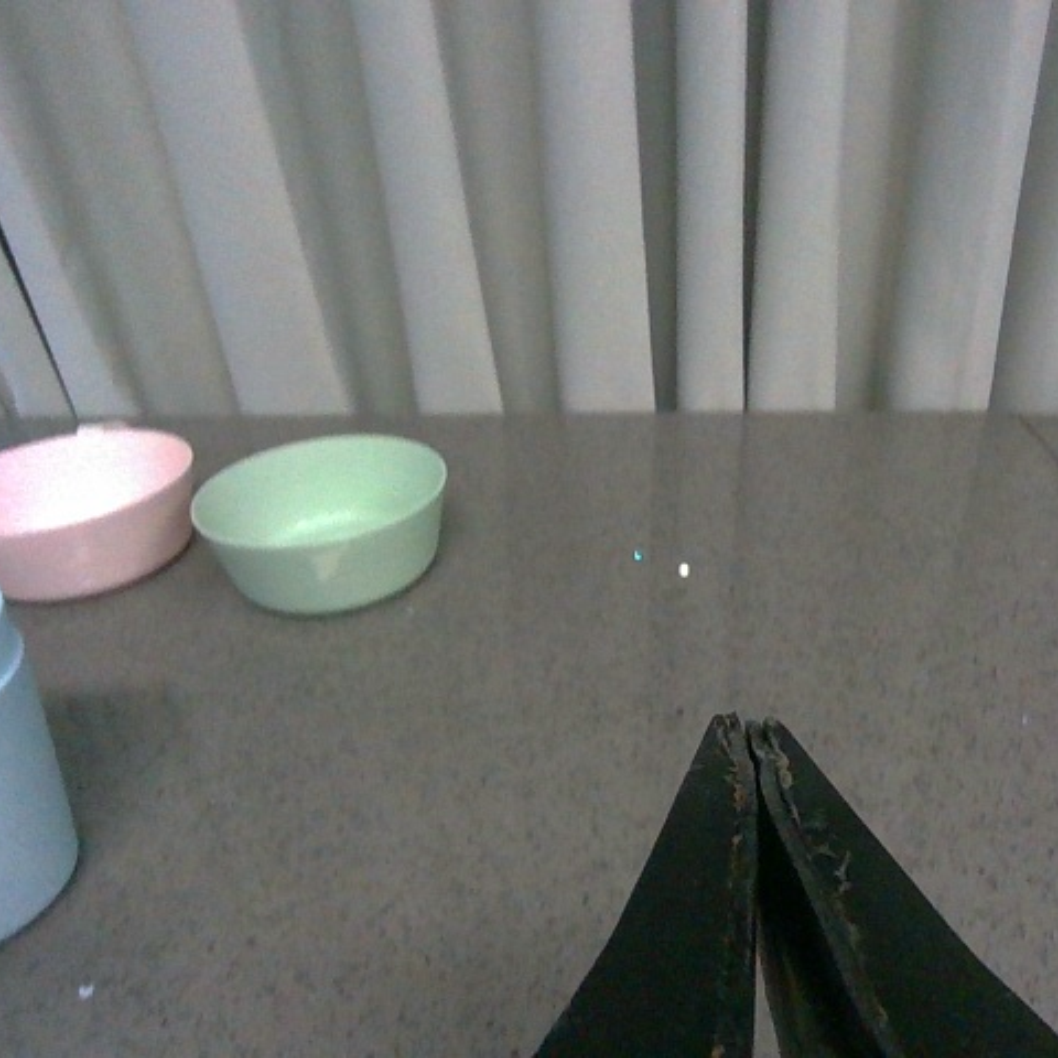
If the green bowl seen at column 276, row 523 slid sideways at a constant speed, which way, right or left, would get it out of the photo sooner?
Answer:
left
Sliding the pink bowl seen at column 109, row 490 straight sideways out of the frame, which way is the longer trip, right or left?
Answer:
right
